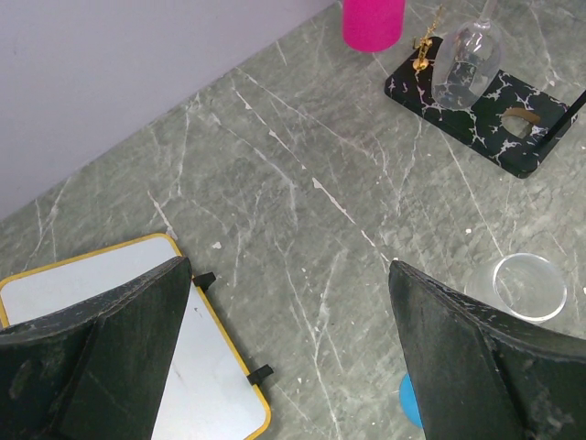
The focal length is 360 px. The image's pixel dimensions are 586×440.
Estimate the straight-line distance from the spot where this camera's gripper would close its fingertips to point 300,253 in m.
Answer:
0.369

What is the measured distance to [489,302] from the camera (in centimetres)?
31.2

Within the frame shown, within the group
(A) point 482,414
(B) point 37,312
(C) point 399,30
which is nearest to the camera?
(A) point 482,414

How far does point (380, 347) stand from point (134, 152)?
50.1cm

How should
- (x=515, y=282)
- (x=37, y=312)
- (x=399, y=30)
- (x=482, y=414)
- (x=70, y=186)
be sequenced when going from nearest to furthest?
(x=482, y=414) → (x=515, y=282) → (x=37, y=312) → (x=399, y=30) → (x=70, y=186)

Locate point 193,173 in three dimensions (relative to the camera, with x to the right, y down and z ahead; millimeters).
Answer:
(-160, -79, 584)

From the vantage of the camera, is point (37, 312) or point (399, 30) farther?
point (399, 30)

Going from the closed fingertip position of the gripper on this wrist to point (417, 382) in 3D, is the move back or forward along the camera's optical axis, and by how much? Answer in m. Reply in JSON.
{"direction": "back", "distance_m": 0.035}

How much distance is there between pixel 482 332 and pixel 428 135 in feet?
1.773

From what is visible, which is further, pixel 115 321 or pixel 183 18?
pixel 183 18

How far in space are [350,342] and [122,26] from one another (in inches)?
20.70

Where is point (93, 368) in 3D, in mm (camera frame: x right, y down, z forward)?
(-44, 33, 79)

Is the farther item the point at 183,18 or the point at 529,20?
the point at 529,20

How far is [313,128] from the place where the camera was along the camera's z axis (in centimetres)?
59.0

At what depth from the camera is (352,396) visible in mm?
445

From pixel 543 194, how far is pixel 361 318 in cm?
31.8

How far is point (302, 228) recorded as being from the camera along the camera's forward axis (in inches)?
20.91

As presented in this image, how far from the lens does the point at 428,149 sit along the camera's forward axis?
553 mm

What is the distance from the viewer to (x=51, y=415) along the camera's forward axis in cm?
6.8

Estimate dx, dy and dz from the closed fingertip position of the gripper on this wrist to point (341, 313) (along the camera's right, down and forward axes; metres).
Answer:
(0.065, 0.104, 0.332)

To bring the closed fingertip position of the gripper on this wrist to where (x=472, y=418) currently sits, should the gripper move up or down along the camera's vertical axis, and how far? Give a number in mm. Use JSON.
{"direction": "down", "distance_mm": 25}

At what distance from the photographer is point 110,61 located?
0.512 metres

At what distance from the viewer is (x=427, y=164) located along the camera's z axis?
0.545m

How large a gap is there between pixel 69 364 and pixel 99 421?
0.84 inches

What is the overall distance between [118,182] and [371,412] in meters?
0.513

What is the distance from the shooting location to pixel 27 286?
41.3cm

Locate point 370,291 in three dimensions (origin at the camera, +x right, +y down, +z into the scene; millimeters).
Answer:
(107, 93, 488)
